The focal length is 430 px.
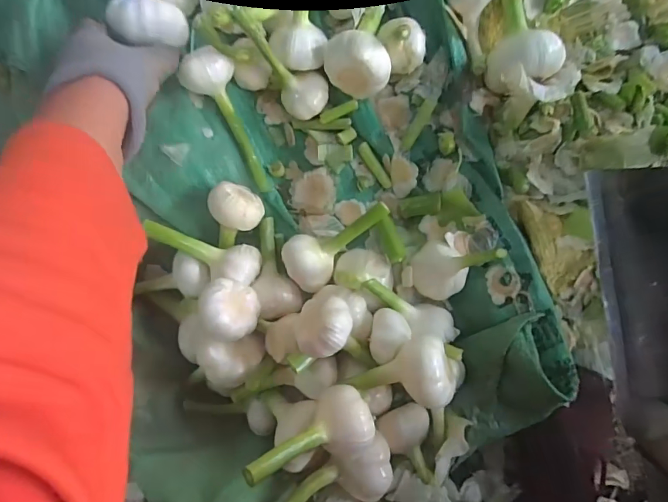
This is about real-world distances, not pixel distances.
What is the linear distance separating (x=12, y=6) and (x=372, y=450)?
0.534 metres

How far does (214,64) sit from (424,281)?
27.3cm

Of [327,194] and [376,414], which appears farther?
[327,194]

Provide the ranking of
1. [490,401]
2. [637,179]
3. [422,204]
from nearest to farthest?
[637,179]
[490,401]
[422,204]

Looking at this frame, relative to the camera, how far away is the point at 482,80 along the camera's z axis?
1.332 feet

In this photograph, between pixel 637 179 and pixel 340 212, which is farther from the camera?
pixel 340 212

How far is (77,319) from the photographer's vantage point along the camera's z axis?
0.587 feet

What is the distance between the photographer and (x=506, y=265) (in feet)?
1.292

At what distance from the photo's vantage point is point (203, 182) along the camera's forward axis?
41.7 cm

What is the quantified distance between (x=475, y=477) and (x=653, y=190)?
0.321m

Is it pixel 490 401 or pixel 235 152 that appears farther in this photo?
pixel 235 152

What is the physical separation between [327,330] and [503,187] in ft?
0.692

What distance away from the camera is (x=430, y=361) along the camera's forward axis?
329 millimetres

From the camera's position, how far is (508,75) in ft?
1.197

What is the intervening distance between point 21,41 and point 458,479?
57.1 cm

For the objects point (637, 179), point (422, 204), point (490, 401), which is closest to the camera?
point (637, 179)

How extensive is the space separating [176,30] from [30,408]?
0.354m

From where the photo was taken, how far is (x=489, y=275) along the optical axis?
1.311ft

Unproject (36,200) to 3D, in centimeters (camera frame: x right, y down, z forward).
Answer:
(-13.3, -2.3, 19.2)

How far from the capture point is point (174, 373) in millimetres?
431

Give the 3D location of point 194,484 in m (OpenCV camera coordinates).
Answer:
(-0.120, 0.199, 0.367)

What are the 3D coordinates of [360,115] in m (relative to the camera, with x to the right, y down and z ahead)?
(0.026, -0.134, 0.425)

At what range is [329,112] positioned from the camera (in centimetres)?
41.7
